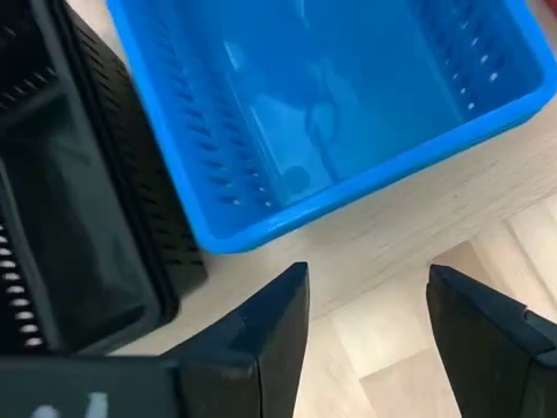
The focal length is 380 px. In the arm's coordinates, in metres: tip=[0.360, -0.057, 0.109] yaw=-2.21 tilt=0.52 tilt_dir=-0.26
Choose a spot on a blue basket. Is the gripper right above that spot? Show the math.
Blue basket: pixel (330, 110)
Where the gripper would land: (389, 270)
Error right in the picture ~ -0.028 m
Error up in the picture ~ 0.078 m
Picture right, in the arm's axes = (cos(yaw), sin(yaw)) = (cos(-2.21), sin(-2.21)) = (-0.597, -0.803)
Picture up, in the arm's axes = (-sin(yaw), cos(yaw)) = (0.803, -0.597)
Move = error right * picture right + error up * picture up = -0.028 * (-0.597, -0.803) + 0.078 * (0.803, -0.597) = (0.079, -0.024) m
Target = tip + move = (0.360, -0.057) + (0.079, -0.024) = (0.439, -0.081) m
Distance to move = sqrt(0.079**2 + (-0.024)**2) = 0.083 m
Lined up (within 0.02 m)? 0.083 >= 0.02, so no
